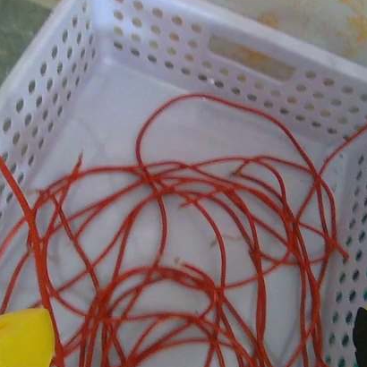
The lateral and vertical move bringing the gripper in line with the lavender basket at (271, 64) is 5.2 centimeters right and 4.6 centimeters up.
